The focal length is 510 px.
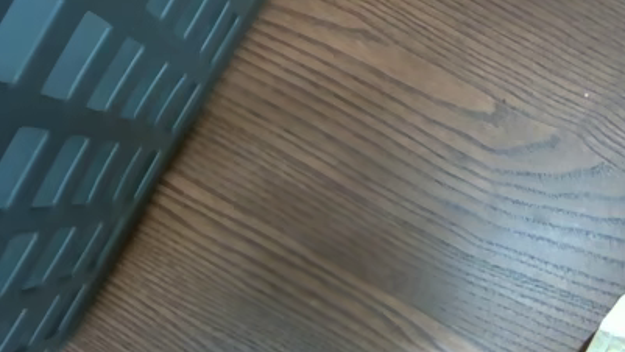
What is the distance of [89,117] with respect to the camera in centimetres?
17.7

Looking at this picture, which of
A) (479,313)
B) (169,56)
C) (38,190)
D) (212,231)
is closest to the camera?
(38,190)

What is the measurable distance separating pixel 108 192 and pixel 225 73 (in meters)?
0.106

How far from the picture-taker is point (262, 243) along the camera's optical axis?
0.943 ft

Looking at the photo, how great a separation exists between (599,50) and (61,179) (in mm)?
265

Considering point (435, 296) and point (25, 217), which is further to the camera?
point (435, 296)

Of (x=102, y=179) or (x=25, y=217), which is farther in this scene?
(x=102, y=179)

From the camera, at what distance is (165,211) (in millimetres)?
298

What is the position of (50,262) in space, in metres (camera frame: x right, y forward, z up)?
(-0.099, 0.207, -0.034)

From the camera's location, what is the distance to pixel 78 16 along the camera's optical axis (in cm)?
14.7

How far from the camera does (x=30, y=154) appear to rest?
161mm

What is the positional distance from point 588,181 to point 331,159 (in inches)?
5.62

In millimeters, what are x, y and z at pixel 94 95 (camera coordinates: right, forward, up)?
(-68, 173, 25)

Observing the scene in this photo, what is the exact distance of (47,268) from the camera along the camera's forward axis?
0.207m

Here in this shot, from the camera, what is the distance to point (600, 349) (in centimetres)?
24.6

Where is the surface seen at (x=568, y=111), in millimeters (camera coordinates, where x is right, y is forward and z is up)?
(141, 265, 36)

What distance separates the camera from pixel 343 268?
0.915ft

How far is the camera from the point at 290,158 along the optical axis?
28.9 cm

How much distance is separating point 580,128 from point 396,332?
0.152m

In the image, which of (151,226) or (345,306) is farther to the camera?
(151,226)

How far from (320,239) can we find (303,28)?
118 mm

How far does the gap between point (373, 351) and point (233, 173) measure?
12.6 centimetres

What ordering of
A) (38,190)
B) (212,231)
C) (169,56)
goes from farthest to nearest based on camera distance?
(212,231) → (169,56) → (38,190)
